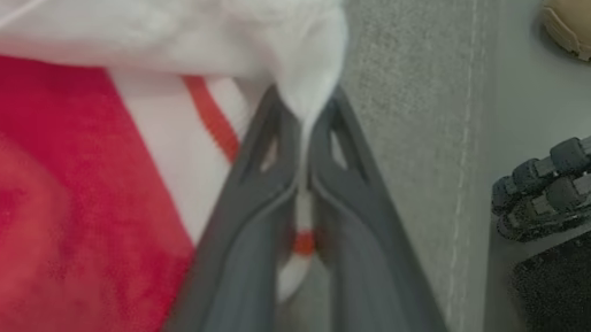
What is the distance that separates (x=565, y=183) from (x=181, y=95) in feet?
1.091

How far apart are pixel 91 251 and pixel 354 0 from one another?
8.6 centimetres

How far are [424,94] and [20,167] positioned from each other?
3.74 inches

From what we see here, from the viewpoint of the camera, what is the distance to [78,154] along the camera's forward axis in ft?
0.342

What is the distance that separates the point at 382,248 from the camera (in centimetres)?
7.2

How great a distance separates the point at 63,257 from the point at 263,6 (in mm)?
54

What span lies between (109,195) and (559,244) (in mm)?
410

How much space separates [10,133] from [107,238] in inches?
1.01

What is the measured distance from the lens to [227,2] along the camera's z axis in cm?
9.2

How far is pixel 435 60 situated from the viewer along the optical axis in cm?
14.9

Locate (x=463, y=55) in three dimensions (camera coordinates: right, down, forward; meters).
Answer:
(0.048, -0.031, 0.157)

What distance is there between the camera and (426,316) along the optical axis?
66 mm

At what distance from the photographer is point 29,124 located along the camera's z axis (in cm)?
10.2

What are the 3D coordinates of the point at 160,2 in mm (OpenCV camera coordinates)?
(-23, -28, 93)

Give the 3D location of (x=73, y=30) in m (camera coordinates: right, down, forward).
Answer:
(-0.038, -0.023, 0.093)

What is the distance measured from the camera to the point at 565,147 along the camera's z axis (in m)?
0.374

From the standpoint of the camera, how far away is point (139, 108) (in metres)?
0.109

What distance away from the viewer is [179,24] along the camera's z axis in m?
0.096
